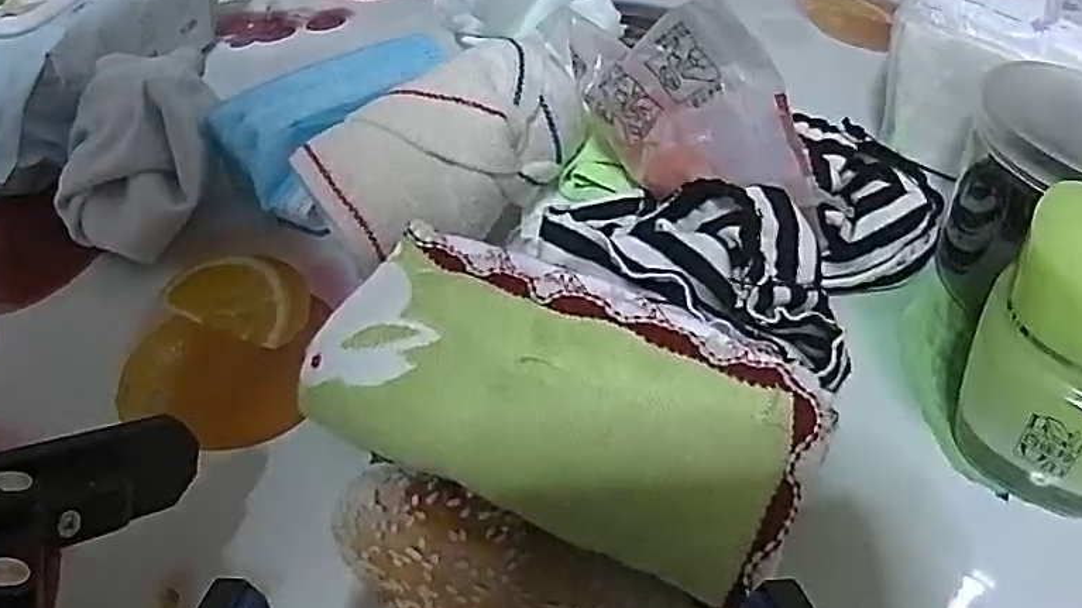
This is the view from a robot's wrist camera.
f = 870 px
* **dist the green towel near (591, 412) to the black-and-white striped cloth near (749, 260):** 0.05 m.
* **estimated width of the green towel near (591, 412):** 0.05 m.
